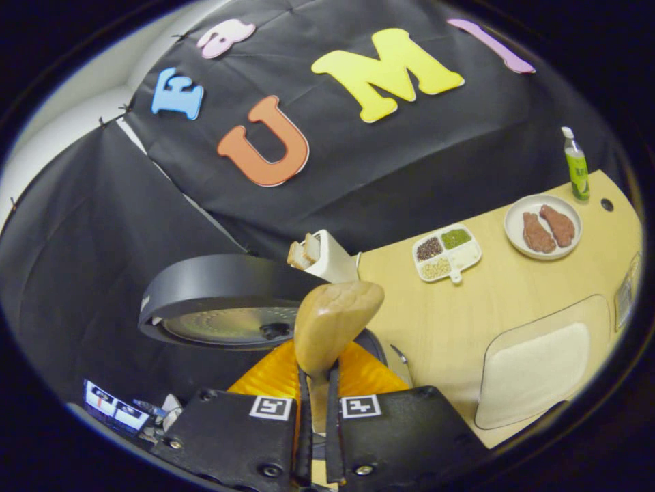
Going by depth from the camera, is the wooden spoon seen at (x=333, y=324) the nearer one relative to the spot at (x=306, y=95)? Yes.
